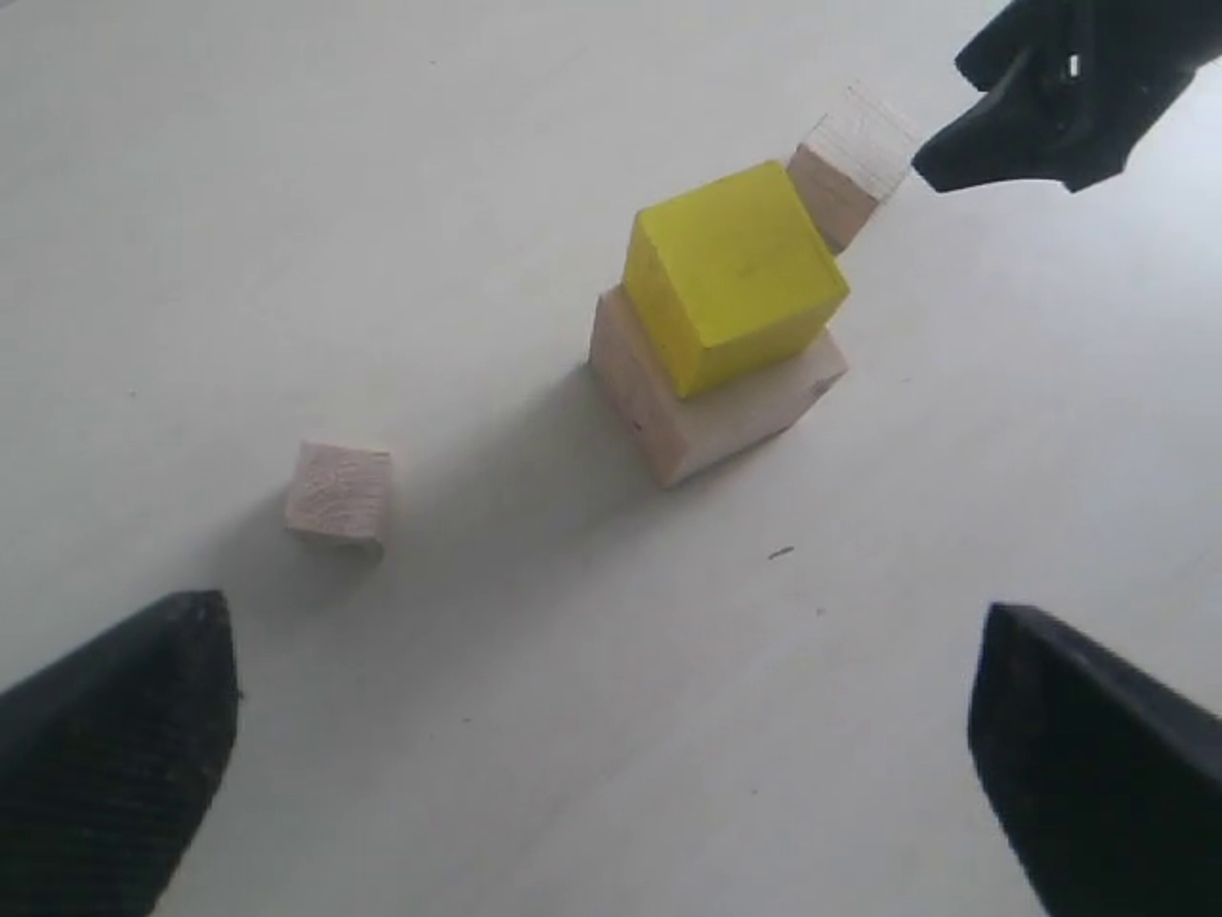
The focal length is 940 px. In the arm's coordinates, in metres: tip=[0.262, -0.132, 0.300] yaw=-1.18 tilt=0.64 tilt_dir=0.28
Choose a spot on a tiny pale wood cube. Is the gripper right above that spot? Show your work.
Tiny pale wood cube: at (340, 486)
Where the gripper would land: (549, 676)
Gap right in the image: about -0.092 m
Gap up in the image: about 0.078 m
Image right, in the arm's axes = (cos(yaw), sin(yaw)) = (cos(-1.18), sin(-1.18)) = (0.381, -0.925)
Image up, in the arm's axes = (-sin(yaw), cos(yaw)) = (0.925, 0.381)
Move = gap right * image right + gap up * image up = -0.092 * (0.381, -0.925) + 0.078 * (0.925, 0.381) = (0.037, 0.115) m
New position = tip + move = (0.262, -0.132) + (0.037, 0.115) = (0.299, -0.017) m
Length of the move = sqrt(0.037^2 + 0.115^2) = 0.121 m
Lined up (within 0.02 m)? 0.121 >= 0.02, so no
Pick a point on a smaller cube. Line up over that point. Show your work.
Smaller cube: at (854, 157)
Where the gripper would land: (549, 676)
Gap right in the image: about 0.144 m
Gap up in the image: about 0.248 m
Image right, in the arm's axes = (cos(yaw), sin(yaw)) = (cos(-1.18), sin(-1.18)) = (0.381, -0.925)
Image up, in the arm's axes = (-sin(yaw), cos(yaw)) = (0.925, 0.381)
Move = gap right * image right + gap up * image up = 0.144 * (0.381, -0.925) + 0.248 * (0.925, 0.381) = (0.284, -0.039) m
New position = tip + move = (0.262, -0.132) + (0.284, -0.039) = (0.546, -0.171) m
Length of the move = sqrt(0.284^2 + (-0.039)^2) = 0.287 m
Lined up before the move (within 0.02 m)? 0.287 >= 0.02, so no
